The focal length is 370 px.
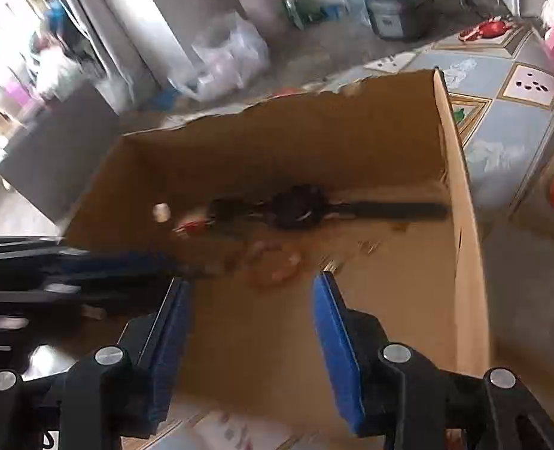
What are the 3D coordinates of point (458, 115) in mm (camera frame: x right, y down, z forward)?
(189, -108, 335)

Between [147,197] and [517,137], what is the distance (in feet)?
1.219

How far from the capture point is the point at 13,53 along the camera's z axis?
1843 millimetres

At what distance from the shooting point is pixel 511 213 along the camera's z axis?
25.1 centimetres

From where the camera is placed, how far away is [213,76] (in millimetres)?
1446

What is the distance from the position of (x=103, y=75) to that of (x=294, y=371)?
5.913 feet

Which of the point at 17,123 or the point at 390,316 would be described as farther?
the point at 17,123

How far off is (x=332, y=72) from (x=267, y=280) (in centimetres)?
122.3

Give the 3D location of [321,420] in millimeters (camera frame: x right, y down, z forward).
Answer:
(32, 132, 222)

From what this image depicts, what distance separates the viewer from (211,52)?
1460mm

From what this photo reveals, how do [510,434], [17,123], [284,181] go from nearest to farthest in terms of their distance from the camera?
[510,434], [284,181], [17,123]

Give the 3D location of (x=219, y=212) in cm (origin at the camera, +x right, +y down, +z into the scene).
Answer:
(-5.8, -1.2, 36.6)

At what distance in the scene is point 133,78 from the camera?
163.8cm

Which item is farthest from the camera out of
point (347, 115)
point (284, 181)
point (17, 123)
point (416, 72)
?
point (17, 123)

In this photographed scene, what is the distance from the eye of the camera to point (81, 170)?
1.432m

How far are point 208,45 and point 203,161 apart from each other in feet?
4.677

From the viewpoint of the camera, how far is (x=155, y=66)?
1658mm

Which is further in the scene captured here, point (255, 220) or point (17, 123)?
point (17, 123)

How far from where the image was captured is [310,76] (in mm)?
1363

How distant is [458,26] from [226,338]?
1.509 meters

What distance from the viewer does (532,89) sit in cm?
29.2

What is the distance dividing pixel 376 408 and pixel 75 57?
1.925m

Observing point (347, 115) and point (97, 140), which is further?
point (97, 140)
